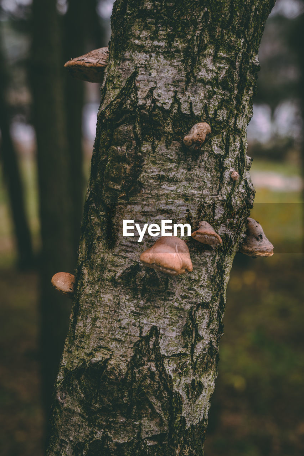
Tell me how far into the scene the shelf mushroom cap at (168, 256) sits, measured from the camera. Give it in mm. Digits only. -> 584
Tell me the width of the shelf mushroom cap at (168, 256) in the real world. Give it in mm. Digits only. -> 75
